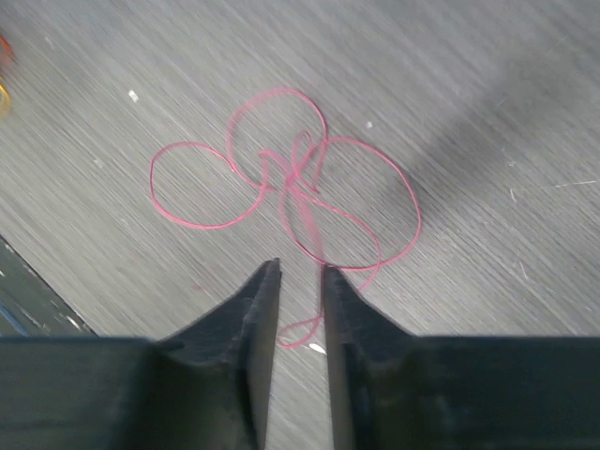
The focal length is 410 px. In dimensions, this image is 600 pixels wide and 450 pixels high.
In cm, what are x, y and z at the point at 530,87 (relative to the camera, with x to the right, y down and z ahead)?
(12.8, -7.6, 22.1)

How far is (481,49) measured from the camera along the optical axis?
0.22 m

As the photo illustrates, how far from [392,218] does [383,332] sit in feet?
0.60

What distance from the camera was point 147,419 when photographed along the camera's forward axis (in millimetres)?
44

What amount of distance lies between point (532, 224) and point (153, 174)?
0.854ft

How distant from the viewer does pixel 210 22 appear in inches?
10.50

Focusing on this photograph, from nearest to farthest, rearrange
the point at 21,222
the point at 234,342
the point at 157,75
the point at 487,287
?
the point at 234,342 < the point at 487,287 < the point at 157,75 < the point at 21,222

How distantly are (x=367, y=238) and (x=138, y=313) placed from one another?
205 millimetres

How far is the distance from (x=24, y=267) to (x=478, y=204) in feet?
1.25

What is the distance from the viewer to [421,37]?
0.23 metres

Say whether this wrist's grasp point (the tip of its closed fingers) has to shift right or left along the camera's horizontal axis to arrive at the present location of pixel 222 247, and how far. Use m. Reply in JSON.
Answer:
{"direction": "left", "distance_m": 0.057}

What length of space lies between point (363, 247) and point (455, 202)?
0.213ft

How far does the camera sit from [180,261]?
0.32m

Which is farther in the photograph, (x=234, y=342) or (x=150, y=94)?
(x=150, y=94)

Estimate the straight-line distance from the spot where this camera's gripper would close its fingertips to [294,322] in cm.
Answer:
15.9

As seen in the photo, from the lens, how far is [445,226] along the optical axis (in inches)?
9.92

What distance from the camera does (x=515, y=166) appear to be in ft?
0.76

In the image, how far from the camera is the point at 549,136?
0.22 metres

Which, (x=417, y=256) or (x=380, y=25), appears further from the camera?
(x=417, y=256)

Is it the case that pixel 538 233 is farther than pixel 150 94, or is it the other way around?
pixel 150 94

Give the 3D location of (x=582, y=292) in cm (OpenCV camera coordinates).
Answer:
(16.9, 4.1, 23.7)

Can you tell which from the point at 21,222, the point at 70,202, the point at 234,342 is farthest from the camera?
the point at 21,222

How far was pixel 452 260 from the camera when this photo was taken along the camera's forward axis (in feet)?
0.84

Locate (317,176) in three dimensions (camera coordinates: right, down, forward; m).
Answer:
(0.012, -0.032, 0.269)

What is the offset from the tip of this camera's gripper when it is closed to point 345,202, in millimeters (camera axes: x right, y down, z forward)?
(30, -32, 118)

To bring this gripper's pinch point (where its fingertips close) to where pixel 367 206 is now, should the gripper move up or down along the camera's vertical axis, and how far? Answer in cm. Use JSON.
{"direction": "up", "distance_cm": 2.9}

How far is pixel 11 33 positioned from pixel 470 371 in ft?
1.32
